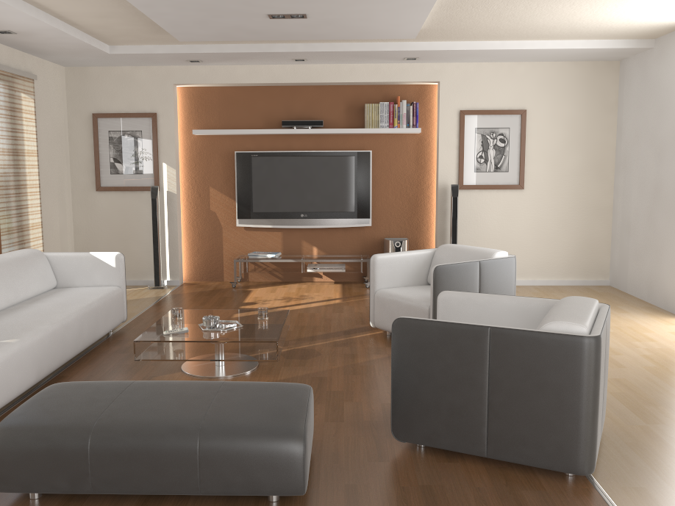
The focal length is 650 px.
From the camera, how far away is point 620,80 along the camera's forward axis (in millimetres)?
7227

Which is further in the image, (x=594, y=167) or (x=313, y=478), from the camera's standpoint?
(x=594, y=167)

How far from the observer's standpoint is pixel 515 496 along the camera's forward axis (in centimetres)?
273

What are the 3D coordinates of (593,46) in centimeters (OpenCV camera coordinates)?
(252, -203, 645)

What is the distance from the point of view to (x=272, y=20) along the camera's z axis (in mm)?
5088

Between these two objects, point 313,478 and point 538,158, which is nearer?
point 313,478

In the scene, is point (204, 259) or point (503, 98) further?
point (204, 259)

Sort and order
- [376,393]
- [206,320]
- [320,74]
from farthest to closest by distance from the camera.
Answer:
[320,74], [206,320], [376,393]

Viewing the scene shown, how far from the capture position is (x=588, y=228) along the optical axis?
7.49 meters

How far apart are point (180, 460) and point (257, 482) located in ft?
1.03

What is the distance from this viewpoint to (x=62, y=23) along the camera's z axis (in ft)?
17.7

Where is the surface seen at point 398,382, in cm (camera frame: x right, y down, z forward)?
(29, 62, 312)

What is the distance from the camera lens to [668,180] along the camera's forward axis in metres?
6.19

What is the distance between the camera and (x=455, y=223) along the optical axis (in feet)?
23.8

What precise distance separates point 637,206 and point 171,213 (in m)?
5.08

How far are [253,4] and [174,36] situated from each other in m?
1.38

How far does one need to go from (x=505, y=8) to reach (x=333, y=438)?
3.65 metres

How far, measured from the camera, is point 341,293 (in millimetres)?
7099

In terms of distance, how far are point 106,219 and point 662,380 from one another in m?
5.92

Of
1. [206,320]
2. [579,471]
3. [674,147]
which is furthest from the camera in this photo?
[674,147]

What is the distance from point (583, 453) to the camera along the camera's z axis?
2.79 metres

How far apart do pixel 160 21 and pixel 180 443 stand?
3696mm

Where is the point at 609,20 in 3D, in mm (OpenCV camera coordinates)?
(2326, -1986, 5616)
